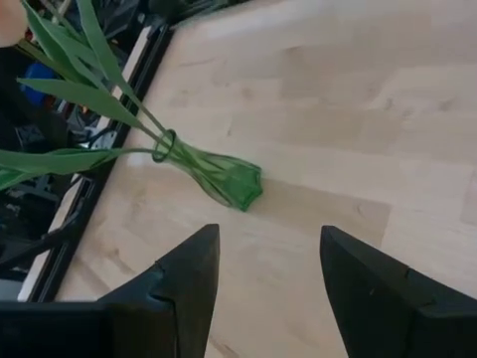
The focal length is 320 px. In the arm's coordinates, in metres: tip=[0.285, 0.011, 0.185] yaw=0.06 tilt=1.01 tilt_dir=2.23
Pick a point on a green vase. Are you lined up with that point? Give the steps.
Green vase: pixel (220, 181)
Where the gripper would land if lowered straight down: (427, 283)
Offset right in the image ≈ -0.173 m
Offset up in the image ≈ 0.118 m
Image right, in the arm's axes = (cos(yaw), sin(yaw)) = (cos(0.06), sin(0.06)) = (0.998, 0.060)
Image up, in the arm's axes = (-sin(yaw), cos(yaw)) = (-0.060, 0.998)
Move = offset right × image right + offset up × image up = -0.173 × (0.998, 0.060) + 0.118 × (-0.060, 0.998) = (-0.180, 0.107) m
Goal = tip + move = (0.285, 0.011) + (-0.180, 0.107) = (0.105, 0.118) m
Length of the move = √((-0.180)² + 0.107²) = 0.209 m
Lined up (within 0.02 m)? 0.209 ≥ 0.02, so no
